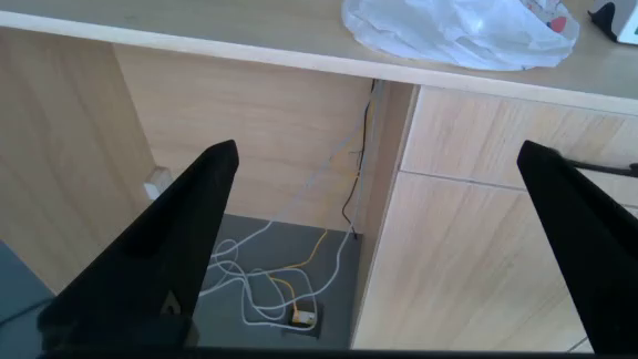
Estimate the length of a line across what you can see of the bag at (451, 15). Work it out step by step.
Physical size ≈ 28.2 cm
Opposite edges: (341, 15), (572, 15)
Size in the image = 572 - 341 = 231 px
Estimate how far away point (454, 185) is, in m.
0.489
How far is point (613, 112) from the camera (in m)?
0.392
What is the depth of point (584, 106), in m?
0.383
